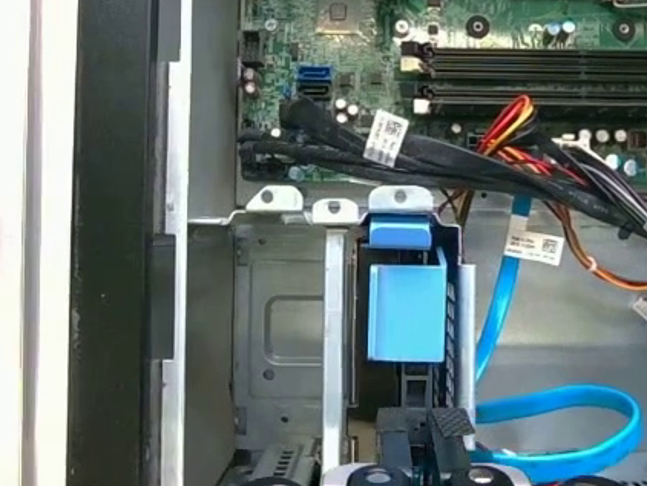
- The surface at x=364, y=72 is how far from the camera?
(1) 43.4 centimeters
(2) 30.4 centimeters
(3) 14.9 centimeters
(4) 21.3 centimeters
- 2
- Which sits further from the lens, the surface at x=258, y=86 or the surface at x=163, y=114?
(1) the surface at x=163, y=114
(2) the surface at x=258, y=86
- 2
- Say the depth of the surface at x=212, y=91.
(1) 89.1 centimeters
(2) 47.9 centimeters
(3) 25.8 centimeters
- 3
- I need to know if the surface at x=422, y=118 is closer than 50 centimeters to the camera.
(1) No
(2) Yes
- 2
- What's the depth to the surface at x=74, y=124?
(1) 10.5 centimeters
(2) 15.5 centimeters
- 2
